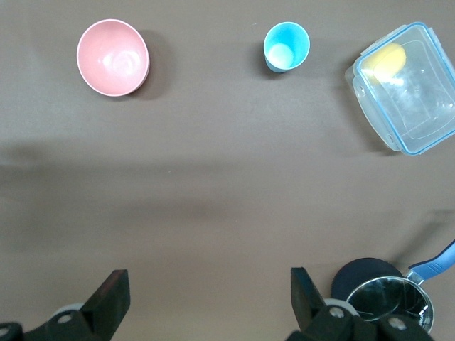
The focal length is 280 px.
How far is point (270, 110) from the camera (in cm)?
55.1
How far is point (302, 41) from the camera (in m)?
0.482
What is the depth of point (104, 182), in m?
0.591
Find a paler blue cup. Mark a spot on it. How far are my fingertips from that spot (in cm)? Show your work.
Where the fingertips would meet: at (211, 271), depth ≈ 16.4 cm
Paler blue cup: at (286, 42), depth ≈ 51.7 cm
Ahead = object depth - fingertip depth = 51.7 - 16.4 = 35.3 cm
Right of the fingertips ≈ 12.0 cm
Down from the fingertips ≈ -30.4 cm
Distance = sqrt(ahead^2 + right^2 + down^2) = sqrt(35.3^2 + 12.0^2 + (-30.4)^2) = 48.1 cm
